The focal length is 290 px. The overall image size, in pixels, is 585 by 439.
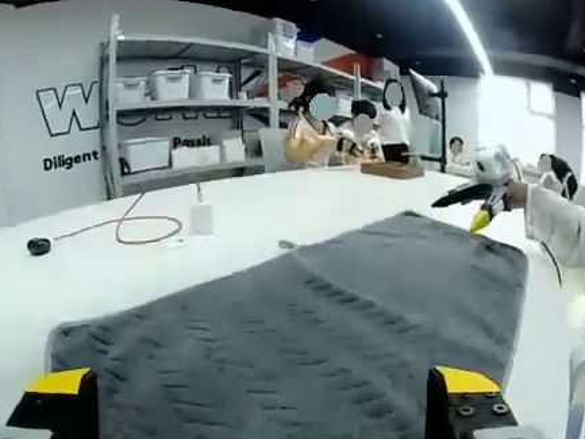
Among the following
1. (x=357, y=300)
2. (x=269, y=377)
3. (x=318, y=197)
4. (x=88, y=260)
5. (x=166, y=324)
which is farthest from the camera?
(x=318, y=197)

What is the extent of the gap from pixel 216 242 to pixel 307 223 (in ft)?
0.558

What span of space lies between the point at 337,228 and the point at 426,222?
0.211 m

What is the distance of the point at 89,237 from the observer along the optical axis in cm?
41.9

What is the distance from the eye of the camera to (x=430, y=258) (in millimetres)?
378

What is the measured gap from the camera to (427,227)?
51.2 cm

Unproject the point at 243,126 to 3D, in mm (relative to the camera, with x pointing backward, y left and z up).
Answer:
(-1848, 314, 634)

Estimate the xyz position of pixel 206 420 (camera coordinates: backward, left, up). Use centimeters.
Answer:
(-13.6, 5.0, -12.1)

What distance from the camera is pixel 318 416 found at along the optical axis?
145 millimetres

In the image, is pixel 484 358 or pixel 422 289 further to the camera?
pixel 422 289

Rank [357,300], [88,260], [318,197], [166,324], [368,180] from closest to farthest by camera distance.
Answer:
[166,324], [357,300], [88,260], [318,197], [368,180]

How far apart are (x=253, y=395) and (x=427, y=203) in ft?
2.322

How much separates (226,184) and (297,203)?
29.4 cm

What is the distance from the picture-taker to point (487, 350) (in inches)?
7.80

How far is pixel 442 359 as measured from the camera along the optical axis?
0.191m

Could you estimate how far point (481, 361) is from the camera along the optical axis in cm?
18.6

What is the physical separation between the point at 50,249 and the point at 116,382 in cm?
36.5

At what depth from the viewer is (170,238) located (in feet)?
1.373

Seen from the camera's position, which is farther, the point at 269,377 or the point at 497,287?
the point at 497,287

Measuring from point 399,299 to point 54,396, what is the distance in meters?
0.294

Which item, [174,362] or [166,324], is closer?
[174,362]

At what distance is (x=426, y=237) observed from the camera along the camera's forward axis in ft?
1.530

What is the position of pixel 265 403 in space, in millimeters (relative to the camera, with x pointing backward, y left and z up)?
(-154, 15, -116)
